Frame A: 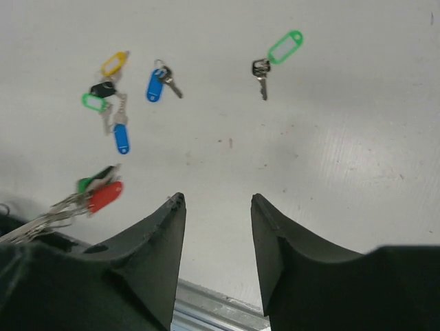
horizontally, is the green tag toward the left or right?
Right
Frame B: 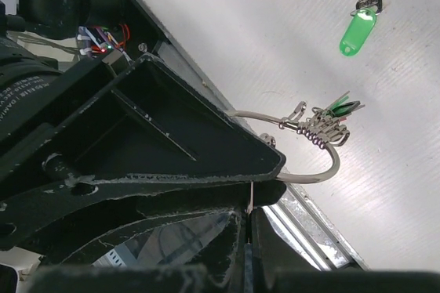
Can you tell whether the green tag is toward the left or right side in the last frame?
Right
